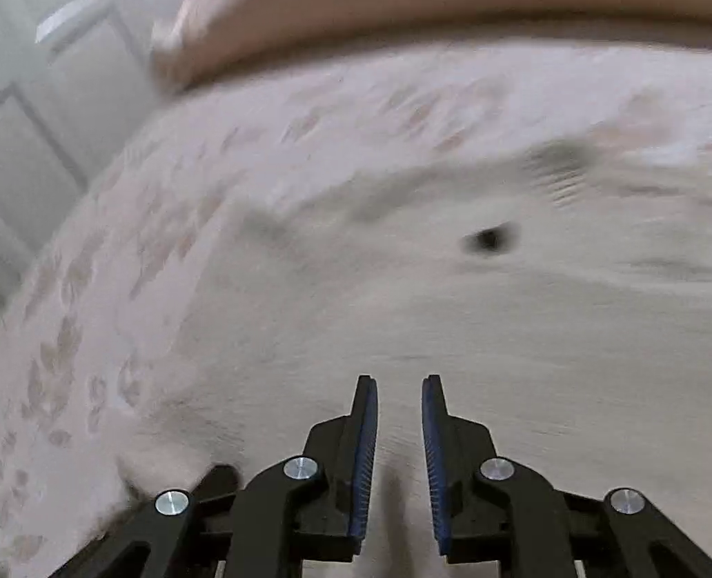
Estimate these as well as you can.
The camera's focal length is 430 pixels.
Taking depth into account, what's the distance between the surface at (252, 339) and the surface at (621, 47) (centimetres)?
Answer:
41.3 centimetres
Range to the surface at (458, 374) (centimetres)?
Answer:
17.8 centimetres
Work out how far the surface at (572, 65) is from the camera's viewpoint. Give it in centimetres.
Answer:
31.4 centimetres
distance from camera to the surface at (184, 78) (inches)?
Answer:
22.2 inches
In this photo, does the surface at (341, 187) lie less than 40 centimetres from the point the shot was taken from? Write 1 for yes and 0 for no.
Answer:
1
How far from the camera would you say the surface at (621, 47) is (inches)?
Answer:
11.9 inches
